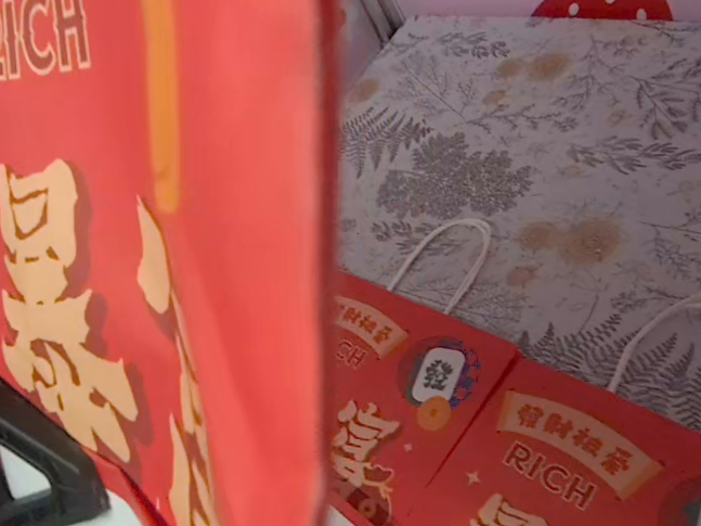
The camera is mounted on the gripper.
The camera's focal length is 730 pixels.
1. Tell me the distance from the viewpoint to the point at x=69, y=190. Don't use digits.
fourteen centimetres
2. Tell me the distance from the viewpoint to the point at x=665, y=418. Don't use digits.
fifty centimetres
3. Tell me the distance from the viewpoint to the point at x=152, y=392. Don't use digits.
thirteen centimetres
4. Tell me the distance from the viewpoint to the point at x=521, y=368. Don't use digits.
fifty-six centimetres
